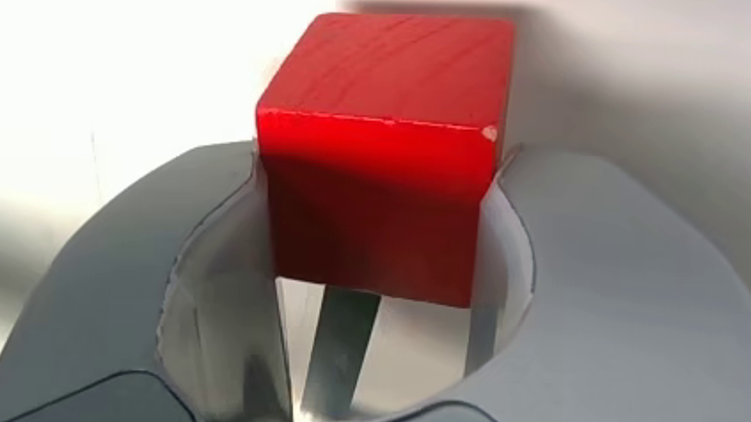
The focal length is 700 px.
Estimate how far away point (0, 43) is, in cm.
20.1
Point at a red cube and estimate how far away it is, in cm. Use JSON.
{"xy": [386, 151], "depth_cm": 10.5}
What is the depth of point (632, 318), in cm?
7.0
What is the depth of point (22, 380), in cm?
7.7
